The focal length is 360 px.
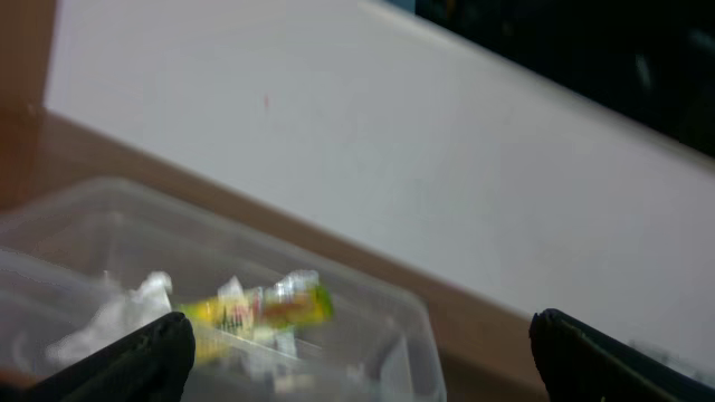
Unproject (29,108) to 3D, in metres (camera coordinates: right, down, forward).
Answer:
(-0.541, -0.152, 0.588)

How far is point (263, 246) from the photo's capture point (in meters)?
0.341

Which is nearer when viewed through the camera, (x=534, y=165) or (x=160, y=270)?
(x=160, y=270)

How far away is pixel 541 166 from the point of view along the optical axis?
600 millimetres

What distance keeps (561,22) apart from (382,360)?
1.833ft

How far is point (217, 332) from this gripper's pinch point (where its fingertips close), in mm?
165

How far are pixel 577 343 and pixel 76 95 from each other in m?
0.771

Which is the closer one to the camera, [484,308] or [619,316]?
[484,308]

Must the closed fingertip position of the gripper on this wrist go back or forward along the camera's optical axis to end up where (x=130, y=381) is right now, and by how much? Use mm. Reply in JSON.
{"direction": "back", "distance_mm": 24}

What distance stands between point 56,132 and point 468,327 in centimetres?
70.7

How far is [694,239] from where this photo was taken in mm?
624

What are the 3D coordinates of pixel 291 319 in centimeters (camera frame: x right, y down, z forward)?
(-5.4, 9.3, 28.4)

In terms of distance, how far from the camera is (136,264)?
34.8cm

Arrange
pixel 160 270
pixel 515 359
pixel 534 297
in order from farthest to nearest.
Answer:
pixel 534 297 > pixel 515 359 > pixel 160 270

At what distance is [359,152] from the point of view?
0.608 meters

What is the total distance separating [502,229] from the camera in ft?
2.089

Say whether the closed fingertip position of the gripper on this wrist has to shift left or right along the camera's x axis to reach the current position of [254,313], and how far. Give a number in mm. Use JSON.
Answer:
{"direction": "left", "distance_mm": 90}

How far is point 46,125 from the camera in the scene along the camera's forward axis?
0.564 m

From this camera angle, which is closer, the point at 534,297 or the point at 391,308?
the point at 391,308

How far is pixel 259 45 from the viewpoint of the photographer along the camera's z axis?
0.565 meters

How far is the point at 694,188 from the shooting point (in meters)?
0.597

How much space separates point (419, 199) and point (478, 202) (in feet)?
0.333

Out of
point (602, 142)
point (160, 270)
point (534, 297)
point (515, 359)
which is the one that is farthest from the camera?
point (534, 297)

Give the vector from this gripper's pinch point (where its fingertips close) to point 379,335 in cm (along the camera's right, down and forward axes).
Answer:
(2.0, 10.2, 27.2)

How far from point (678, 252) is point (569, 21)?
44.6 centimetres

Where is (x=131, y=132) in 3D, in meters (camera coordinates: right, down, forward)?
(-0.393, -0.119, 0.618)

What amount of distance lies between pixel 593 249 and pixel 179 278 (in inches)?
25.89
